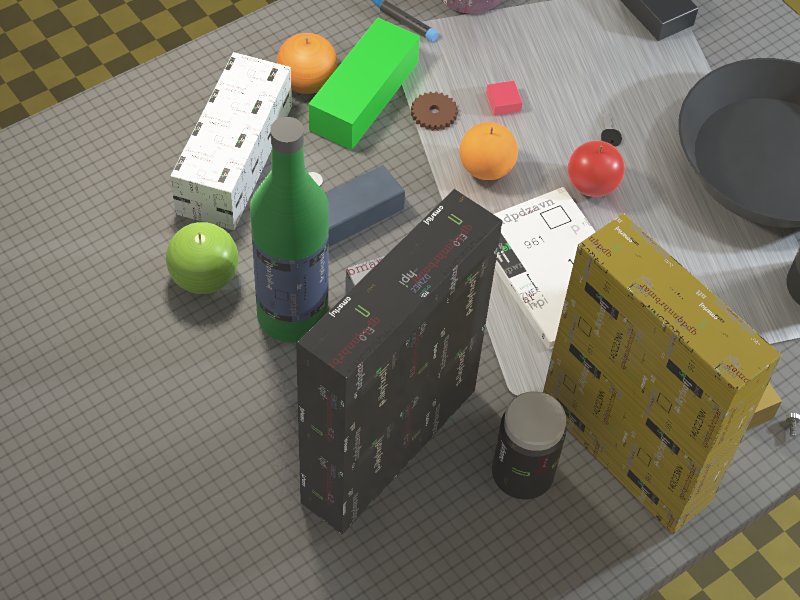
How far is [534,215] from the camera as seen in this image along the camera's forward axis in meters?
1.688

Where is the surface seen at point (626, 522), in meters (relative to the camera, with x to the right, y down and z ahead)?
(0.224, 0.220, 1.504)

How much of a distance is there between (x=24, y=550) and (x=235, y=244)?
1.267ft

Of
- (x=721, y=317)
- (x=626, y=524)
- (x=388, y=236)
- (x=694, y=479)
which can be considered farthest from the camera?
(x=388, y=236)

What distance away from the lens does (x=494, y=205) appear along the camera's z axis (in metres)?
1.713

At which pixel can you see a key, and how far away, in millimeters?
[610, 132], 1775 millimeters

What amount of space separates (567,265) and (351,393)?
45.8 cm

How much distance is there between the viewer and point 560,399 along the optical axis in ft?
5.026

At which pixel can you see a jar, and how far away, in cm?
[529, 445], 142.1 cm

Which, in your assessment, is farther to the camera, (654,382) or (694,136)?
(694,136)

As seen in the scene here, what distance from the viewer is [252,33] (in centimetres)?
184.8

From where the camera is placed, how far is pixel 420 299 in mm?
1283

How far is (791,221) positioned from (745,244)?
0.058 m

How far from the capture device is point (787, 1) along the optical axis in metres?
2.966

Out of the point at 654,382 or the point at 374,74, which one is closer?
the point at 654,382

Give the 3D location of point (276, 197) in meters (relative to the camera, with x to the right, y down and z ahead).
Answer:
(-0.116, -0.096, 1.428)

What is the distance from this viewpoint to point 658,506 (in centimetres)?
148.7

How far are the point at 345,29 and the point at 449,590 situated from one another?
2.420 ft

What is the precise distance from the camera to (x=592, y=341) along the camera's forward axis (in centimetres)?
141.5
